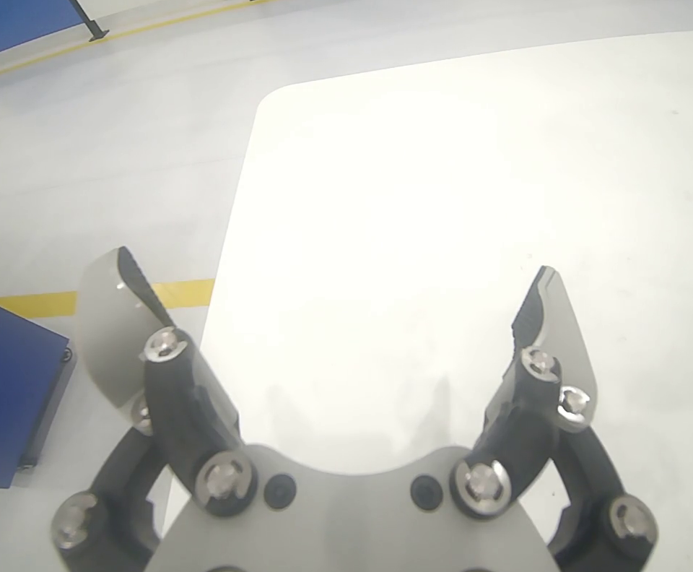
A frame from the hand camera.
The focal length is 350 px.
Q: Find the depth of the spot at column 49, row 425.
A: 112.5 cm
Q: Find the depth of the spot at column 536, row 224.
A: 31.6 cm
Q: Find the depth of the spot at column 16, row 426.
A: 100.1 cm
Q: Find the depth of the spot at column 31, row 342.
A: 101.5 cm
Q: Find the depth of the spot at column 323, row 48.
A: 191.9 cm
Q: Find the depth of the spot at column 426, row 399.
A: 26.2 cm
